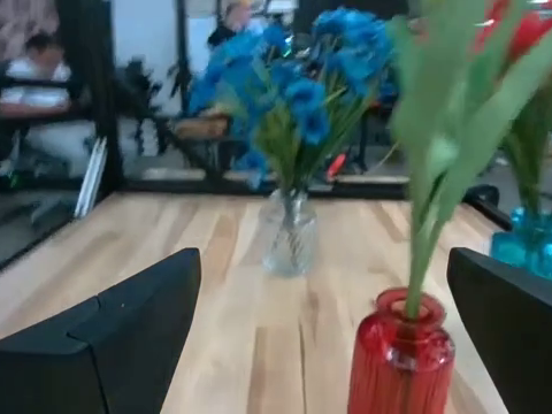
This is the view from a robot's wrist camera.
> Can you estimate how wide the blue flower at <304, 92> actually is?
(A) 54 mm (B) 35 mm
B
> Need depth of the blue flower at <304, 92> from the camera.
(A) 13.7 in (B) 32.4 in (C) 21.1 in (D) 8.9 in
A
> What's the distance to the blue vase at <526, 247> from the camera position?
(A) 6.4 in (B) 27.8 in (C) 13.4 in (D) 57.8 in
C
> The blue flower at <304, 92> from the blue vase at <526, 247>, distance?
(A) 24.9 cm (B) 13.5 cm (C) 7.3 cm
A
